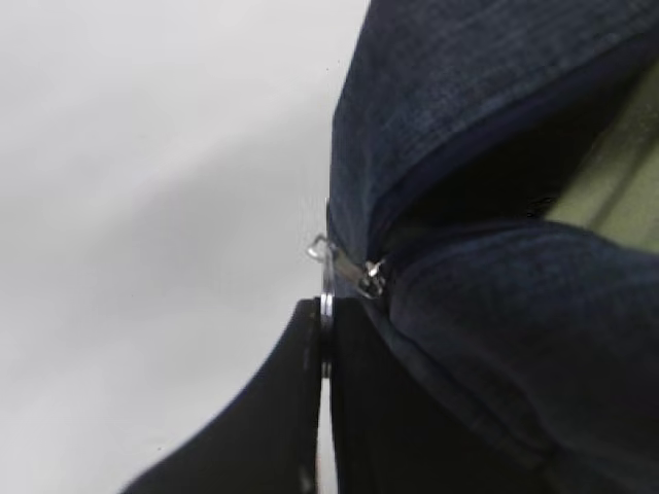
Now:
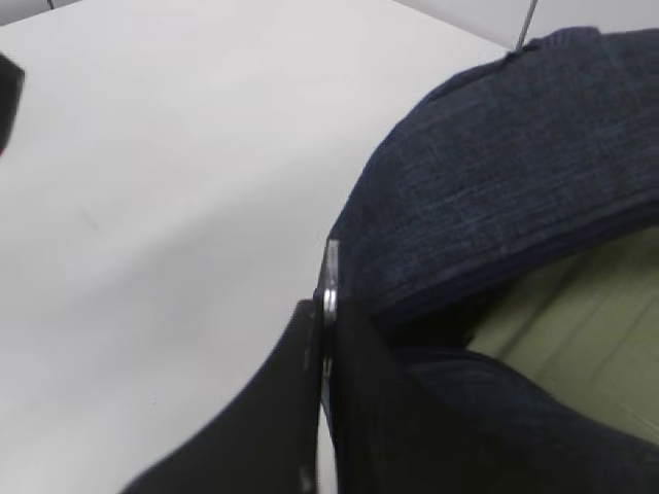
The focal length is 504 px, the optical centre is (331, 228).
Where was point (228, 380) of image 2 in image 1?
[244, 324]
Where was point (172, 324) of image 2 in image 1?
[182, 272]
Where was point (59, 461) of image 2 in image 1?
[67, 417]
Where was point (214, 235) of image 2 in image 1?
[222, 181]
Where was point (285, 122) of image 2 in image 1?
[290, 65]
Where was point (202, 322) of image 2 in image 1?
[213, 268]
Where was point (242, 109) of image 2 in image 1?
[244, 56]
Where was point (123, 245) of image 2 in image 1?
[125, 197]
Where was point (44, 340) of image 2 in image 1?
[48, 296]
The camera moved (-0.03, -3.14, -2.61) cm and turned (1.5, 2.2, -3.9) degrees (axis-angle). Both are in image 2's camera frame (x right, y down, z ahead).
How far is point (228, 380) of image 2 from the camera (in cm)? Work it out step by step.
Same point in image 1: (244, 324)
Lens distortion: small
Corrected for the turn = (244, 324) rotated by (-1.5, -2.2, 3.9) degrees = (217, 332)
Parallax in y = 332 - 380 = -48 px
Pixels from centre = 332 - 228 = 104 px
Depth = (focal length * move down - pixels from centre * move ahead) / parallax = (504 * (-3.14) - 104 * (-2.61)) / (-48) = (-1582.56 - (-271.44)) / (-48) = -1311.12 / (-48) = 27.3 cm
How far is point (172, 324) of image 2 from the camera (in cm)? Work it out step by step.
Same point in image 1: (182, 272)
Lens distortion: small
Corrected for the turn = (182, 272) rotated by (-1.5, -2.2, 3.9) degrees = (157, 275)
Parallax in y = 275 - 324 = -49 px
Pixels from centre = 275 - 228 = 47 px
Depth = (focal length * move down - pixels from centre * move ahead) / parallax = (504 * (-3.14) - 47 * (-2.61)) / (-49) = (-1582.56 - (-122.67)) / (-49) = -1459.89 / (-49) = 29.8 cm
